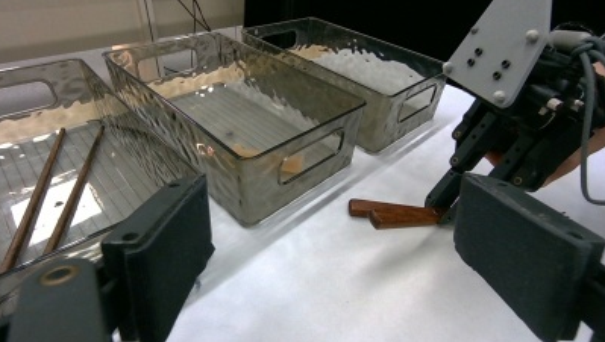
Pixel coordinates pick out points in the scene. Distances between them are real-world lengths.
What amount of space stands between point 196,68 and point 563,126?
422 millimetres

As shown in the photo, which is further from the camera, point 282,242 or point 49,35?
point 49,35

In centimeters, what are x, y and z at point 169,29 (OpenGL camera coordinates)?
(-55.4, 58.9, -136.3)

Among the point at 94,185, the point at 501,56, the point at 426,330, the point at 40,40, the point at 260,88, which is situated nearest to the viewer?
the point at 501,56

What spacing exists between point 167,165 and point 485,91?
0.751ft

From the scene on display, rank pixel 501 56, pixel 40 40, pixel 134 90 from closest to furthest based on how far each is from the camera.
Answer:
pixel 501 56
pixel 134 90
pixel 40 40

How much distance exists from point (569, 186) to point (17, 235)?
0.533 m

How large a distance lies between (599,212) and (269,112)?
388 mm

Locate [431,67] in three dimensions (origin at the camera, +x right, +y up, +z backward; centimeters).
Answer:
(17.4, 14.0, -43.8)

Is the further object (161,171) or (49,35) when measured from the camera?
(49,35)

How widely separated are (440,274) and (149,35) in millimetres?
1415

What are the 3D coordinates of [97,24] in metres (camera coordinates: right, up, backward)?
(-0.740, 0.529, -1.187)

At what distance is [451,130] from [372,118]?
0.148 metres

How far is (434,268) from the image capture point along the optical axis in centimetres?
26.7

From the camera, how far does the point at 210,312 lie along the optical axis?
0.743ft

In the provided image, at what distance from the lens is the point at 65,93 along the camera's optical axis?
0.358m

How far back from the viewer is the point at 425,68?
0.445 m

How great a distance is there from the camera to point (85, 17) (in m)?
1.153

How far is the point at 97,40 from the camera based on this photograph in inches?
47.67

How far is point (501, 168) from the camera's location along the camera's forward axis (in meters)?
0.227

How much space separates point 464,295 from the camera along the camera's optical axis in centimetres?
24.9

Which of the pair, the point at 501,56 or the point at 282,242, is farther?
the point at 282,242

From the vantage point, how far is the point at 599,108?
0.193 meters
